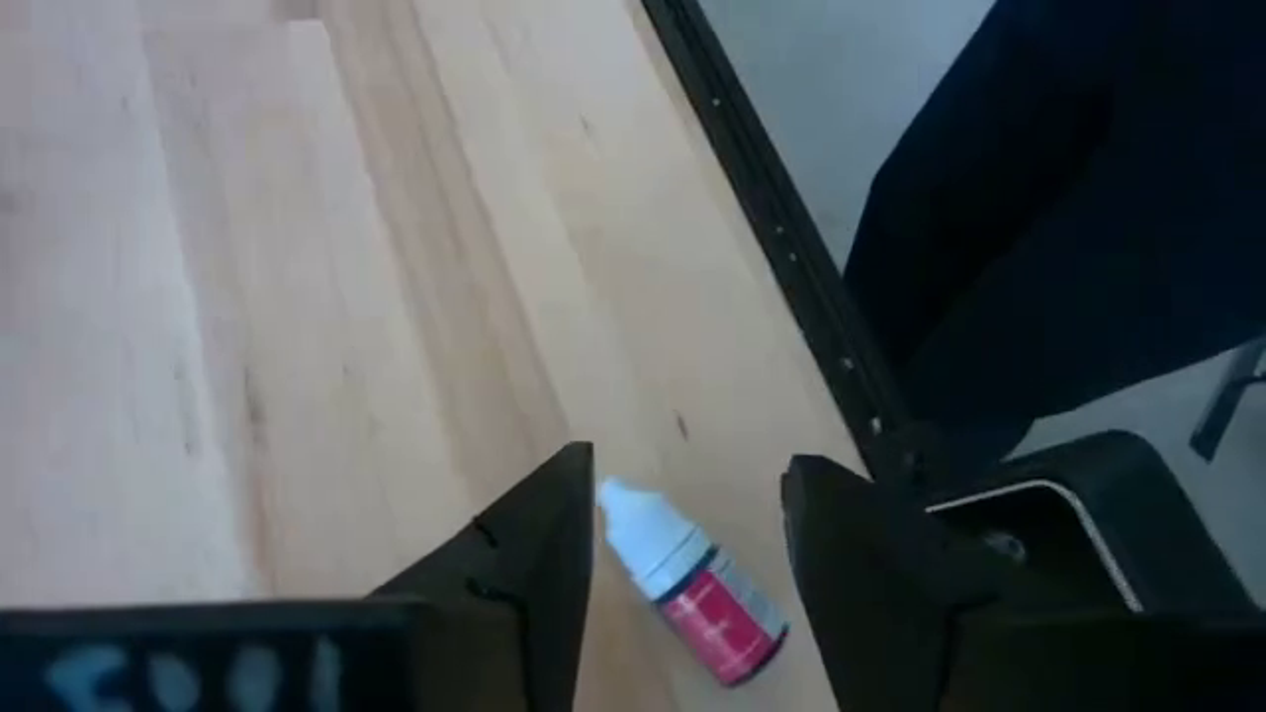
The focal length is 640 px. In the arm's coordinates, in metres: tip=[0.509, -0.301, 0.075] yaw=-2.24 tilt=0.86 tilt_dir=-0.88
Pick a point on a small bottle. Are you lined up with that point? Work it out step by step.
Small bottle: pixel (723, 616)
Spot straight below the gripper: (649, 522)
Gap right in the image ≈ 0.015 m
Gap up in the image ≈ -0.019 m
Image right, in the arm's axes = (cos(yaw), sin(yaw)) = (cos(-2.24), sin(-2.24)) = (-0.620, -0.784)
Image up, in the arm's axes = (-sin(yaw), cos(yaw)) = (0.784, -0.620)
Move = gap right · image right + gap up · image up = 0.015 · (-0.620, -0.784) + (-0.019) · (0.784, -0.620) = (-0.024, 0.000) m
New position = tip + move = (0.509, -0.301) + (-0.024, 0.000) = (0.485, -0.301) m
Length of the move = √((-0.024)² + 0.000²) = 0.024 m
Lined up (within 0.02 m)? 0.024 ≥ 0.02, so no
